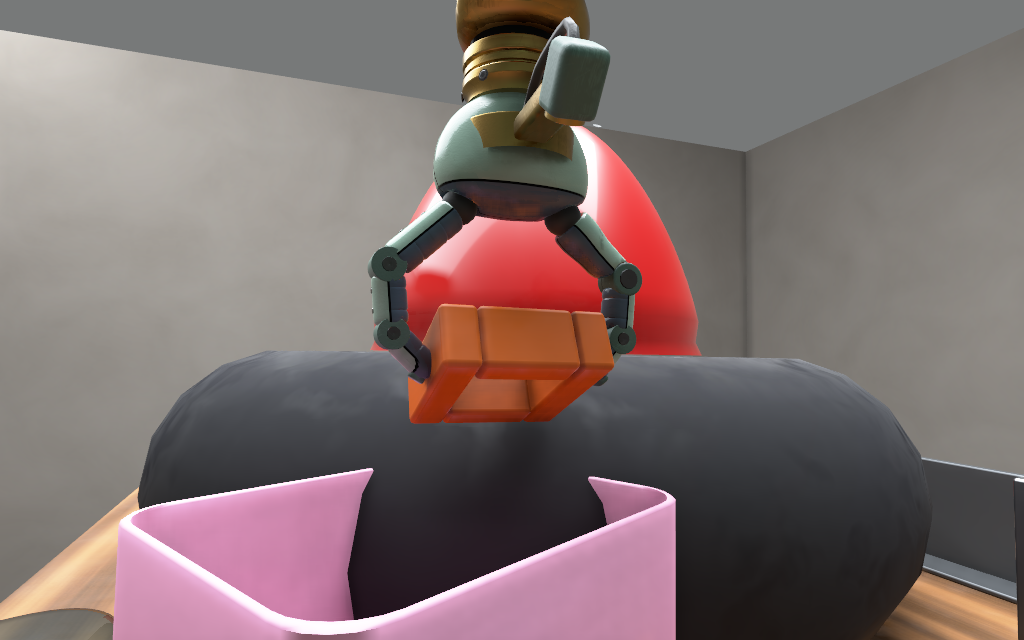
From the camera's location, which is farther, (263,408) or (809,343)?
(809,343)

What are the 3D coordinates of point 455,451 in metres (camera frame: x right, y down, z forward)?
(-0.024, 0.055, 0.244)

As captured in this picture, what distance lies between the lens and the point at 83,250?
1969 millimetres

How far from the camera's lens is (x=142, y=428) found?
2.002m

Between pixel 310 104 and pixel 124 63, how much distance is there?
62.1cm

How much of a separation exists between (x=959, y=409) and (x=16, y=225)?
3.201 metres

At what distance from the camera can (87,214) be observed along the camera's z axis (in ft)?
6.487

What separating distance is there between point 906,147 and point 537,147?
2.521 meters

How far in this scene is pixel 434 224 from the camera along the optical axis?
0.632ft

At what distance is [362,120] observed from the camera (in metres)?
2.307

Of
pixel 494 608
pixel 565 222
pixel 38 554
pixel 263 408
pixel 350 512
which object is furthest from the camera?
pixel 38 554

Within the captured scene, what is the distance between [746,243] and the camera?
9.604 ft

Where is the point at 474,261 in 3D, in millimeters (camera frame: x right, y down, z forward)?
(-25, -39, 389)

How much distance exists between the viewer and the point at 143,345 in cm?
201.5

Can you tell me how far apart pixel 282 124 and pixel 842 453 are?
232.9 centimetres

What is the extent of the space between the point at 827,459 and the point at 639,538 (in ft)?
0.465

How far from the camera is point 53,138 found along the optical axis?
76.96 inches

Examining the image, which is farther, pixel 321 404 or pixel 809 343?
pixel 809 343

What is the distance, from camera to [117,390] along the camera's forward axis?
1983 millimetres

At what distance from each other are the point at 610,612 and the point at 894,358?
96.62 inches

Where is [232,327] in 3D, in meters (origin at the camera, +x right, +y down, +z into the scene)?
(-1.019, 0.027, 2.113)

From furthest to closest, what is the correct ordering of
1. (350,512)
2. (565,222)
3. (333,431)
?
(333,431), (350,512), (565,222)

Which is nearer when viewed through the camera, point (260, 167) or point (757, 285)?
point (260, 167)
